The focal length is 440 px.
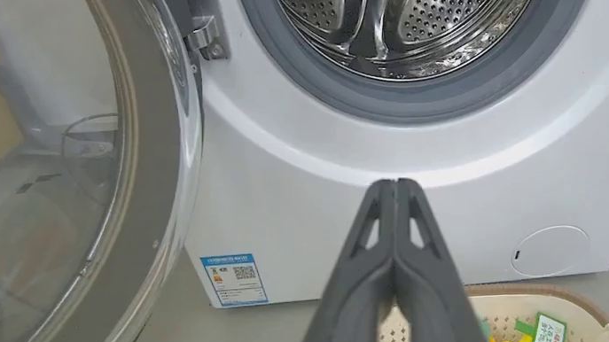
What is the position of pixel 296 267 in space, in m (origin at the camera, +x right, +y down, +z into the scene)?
(-0.011, 0.132, 0.612)

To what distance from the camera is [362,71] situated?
480mm

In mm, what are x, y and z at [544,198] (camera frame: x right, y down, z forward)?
(302, 37, 505)

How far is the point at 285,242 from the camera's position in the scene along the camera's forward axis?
0.58 m

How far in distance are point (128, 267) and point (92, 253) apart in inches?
1.36

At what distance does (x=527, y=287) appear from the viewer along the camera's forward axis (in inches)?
18.06

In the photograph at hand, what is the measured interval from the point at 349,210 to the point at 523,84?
9.97 inches

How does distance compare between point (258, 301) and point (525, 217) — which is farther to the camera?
point (258, 301)

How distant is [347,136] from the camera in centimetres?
49.6

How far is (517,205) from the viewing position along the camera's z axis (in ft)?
1.69

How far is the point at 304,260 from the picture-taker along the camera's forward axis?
1.973 feet

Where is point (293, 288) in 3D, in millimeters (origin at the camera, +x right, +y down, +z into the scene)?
(-15, 169, 643)

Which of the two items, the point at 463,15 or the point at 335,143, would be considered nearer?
the point at 335,143

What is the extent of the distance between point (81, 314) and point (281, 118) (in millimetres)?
259

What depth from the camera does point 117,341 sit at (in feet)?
0.94

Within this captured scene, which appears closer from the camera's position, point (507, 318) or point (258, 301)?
point (507, 318)

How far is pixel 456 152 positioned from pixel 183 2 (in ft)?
1.05

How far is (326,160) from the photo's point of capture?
51.5 centimetres

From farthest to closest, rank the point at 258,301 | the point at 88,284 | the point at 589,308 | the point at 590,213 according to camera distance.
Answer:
the point at 258,301, the point at 590,213, the point at 589,308, the point at 88,284

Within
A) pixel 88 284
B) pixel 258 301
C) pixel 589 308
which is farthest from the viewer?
pixel 258 301

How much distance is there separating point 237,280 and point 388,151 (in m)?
0.29

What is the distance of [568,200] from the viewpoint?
504 mm

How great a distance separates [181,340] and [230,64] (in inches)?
17.31
